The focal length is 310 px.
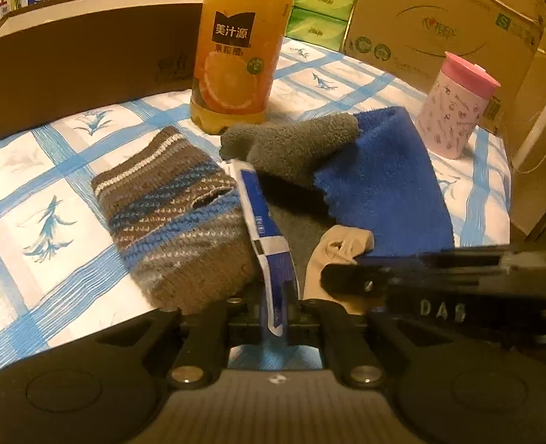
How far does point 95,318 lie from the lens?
157mm

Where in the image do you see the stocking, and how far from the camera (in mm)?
(339,251), 207 mm

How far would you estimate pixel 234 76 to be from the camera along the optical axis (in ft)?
0.859

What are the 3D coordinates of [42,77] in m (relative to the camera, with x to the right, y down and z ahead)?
(-0.246, -0.150, 0.225)

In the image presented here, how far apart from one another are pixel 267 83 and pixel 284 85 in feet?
0.485

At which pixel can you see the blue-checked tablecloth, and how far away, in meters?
[40,182], 0.213 meters

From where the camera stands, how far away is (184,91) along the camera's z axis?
357 mm

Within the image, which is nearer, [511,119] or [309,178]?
[309,178]

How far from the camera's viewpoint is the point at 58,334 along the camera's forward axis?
143 millimetres

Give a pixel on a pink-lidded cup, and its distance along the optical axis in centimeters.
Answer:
(457, 105), 33.1 centimeters

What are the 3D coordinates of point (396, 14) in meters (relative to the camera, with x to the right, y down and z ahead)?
(0.261, -0.436, 0.495)

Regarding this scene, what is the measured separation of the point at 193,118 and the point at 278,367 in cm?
26.3

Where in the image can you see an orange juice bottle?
(240, 44)

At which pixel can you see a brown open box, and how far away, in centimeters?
[81, 60], 24.4 centimeters

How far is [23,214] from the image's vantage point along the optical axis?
18.8 centimetres

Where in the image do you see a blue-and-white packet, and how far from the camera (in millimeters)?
(262,224), 156 millimeters

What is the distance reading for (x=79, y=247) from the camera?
0.609 ft

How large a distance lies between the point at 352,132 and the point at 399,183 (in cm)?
5.4

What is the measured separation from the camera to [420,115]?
1.288ft

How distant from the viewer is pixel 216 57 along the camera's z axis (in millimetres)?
249

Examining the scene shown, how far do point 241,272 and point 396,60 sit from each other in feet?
2.021

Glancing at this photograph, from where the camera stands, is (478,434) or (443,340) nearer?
(478,434)
